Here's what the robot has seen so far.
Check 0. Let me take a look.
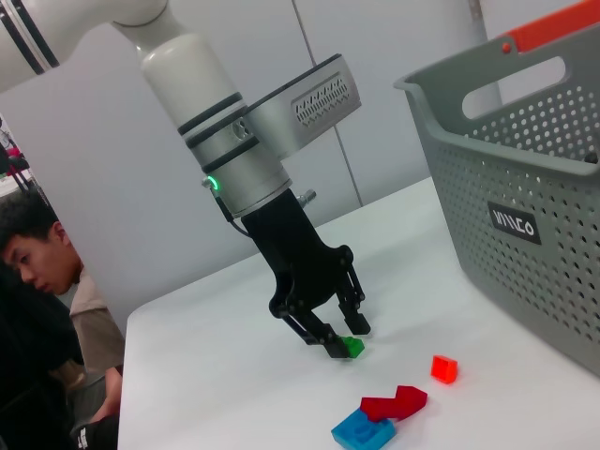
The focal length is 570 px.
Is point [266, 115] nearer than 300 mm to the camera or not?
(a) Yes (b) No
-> (b)
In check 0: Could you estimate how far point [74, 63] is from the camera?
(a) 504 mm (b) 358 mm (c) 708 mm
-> (c)
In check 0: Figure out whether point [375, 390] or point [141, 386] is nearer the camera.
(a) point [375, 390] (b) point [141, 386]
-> (a)
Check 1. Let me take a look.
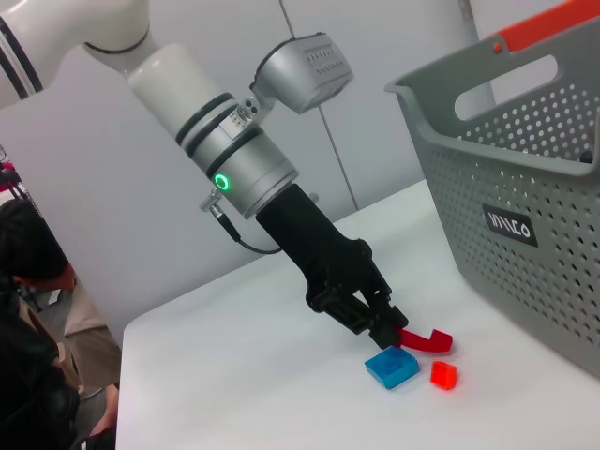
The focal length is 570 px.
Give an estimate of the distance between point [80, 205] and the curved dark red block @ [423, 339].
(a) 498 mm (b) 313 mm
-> (a)
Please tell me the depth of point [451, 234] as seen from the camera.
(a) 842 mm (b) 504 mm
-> (b)
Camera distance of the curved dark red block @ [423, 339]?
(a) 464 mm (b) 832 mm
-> (a)
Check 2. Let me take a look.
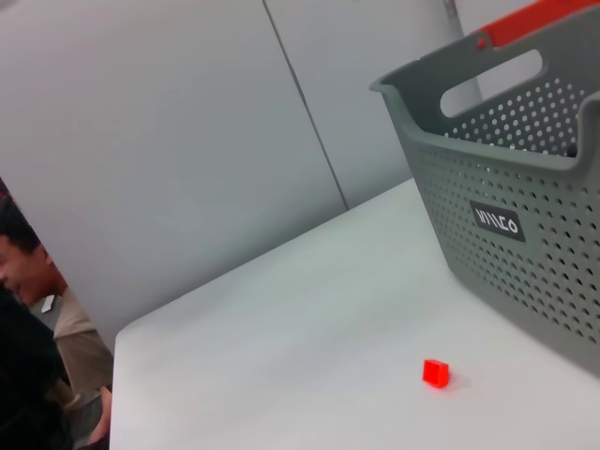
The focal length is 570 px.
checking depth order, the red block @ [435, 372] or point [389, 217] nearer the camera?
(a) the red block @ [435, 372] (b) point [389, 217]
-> (a)
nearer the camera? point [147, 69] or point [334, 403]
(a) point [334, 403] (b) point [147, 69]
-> (a)
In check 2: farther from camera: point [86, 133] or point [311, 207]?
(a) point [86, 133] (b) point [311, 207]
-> (b)
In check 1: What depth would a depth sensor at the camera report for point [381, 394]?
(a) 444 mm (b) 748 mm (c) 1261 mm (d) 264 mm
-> (a)
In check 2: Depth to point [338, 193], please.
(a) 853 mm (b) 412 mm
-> (a)
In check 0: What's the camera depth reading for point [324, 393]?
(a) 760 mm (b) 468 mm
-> (b)
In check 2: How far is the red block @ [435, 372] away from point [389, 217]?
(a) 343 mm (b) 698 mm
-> (a)
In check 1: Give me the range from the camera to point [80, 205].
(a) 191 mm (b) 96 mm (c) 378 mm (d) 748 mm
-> (d)
